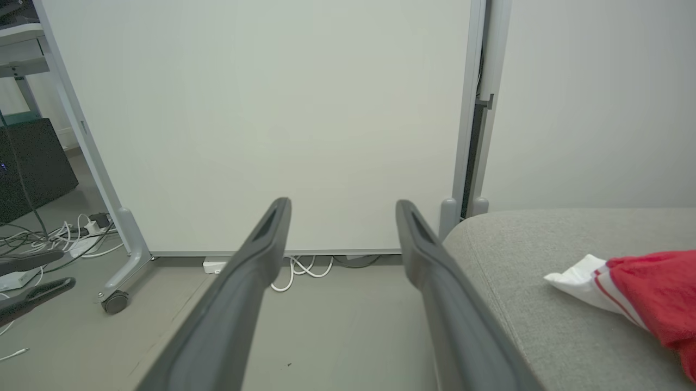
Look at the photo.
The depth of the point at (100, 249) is 104.9 cm.
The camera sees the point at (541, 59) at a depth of 55.2 cm.
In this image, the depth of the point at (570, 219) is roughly 38.3 cm.
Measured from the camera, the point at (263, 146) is 68.7 cm away.
